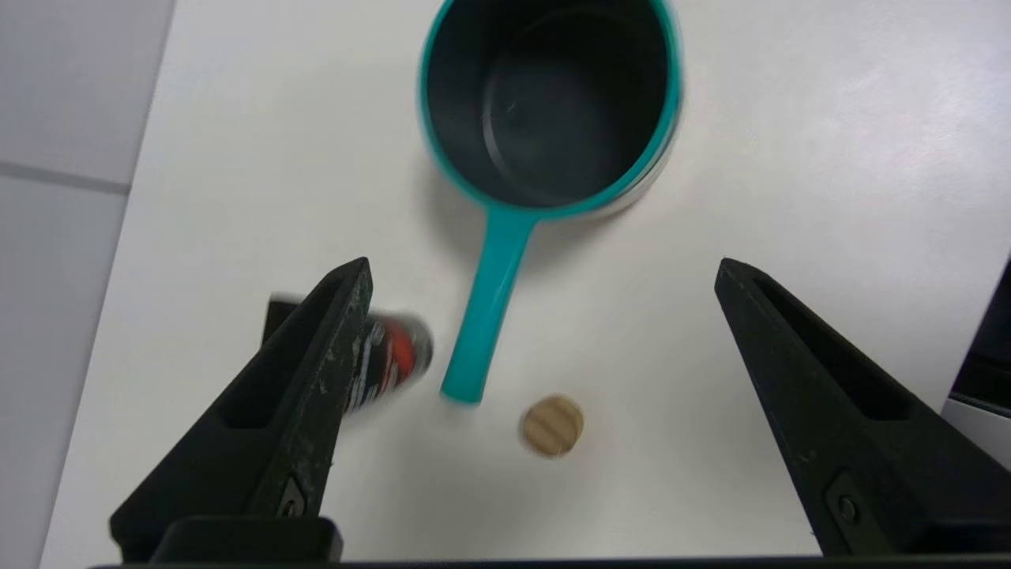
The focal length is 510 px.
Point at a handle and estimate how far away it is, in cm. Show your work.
Pixel: (510, 224)
Opposite edges: (455, 400), (513, 212)
Size in the image = √((513 − 455)² + (400 − 212)²) = 197 px
Real size ≈ 8.8 cm
Depth = focal length × real size ÷ size in the image = 510 × 8.8 ÷ 197 = 22.8 cm
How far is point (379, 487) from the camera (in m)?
0.36
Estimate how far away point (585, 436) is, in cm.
31.0
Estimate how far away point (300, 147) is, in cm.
37.8
